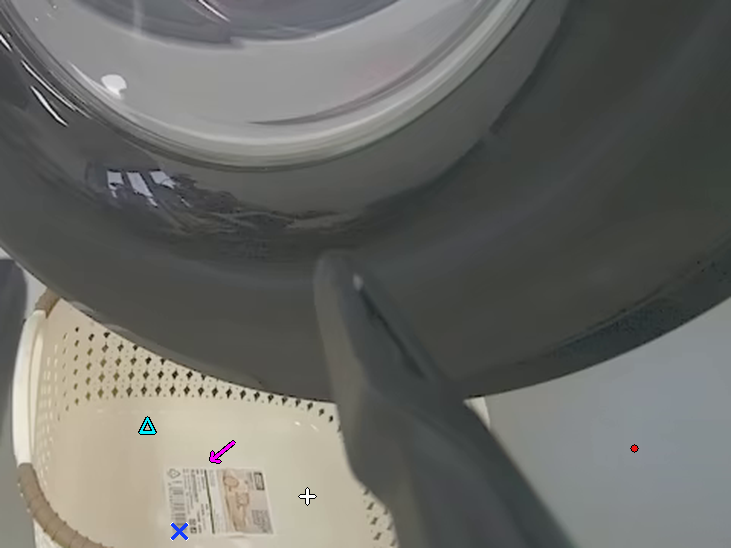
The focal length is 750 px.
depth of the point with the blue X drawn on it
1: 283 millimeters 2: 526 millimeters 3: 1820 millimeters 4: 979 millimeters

2

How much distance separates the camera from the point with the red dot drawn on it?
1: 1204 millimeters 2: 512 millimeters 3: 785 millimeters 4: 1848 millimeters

3

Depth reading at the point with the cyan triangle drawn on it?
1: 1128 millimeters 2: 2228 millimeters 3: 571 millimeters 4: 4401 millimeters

3

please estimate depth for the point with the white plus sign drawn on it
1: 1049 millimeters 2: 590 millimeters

2

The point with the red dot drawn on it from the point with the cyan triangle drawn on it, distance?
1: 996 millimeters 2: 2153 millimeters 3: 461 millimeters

3

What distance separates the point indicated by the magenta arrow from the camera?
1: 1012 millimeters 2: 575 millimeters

2

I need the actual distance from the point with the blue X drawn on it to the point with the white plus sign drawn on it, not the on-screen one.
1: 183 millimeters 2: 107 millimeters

2

